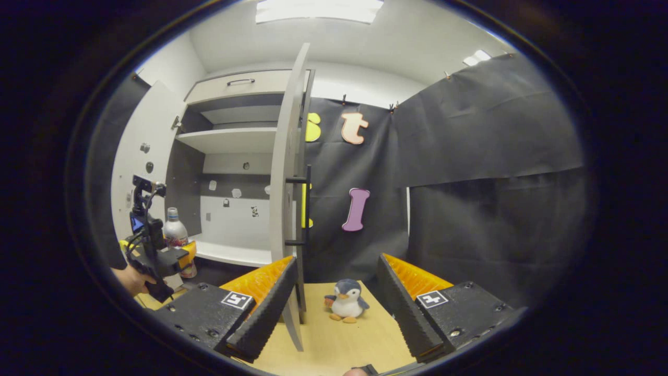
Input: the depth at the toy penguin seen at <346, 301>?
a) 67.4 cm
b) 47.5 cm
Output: b)
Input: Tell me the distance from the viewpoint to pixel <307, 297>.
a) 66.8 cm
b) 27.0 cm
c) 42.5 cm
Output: a)
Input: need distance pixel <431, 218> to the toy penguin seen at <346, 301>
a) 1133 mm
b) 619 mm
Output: b)
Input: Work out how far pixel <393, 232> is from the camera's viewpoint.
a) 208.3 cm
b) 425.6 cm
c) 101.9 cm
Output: c)
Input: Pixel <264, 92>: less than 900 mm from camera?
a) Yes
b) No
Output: a)
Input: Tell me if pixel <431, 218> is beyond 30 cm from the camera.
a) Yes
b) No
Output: a)
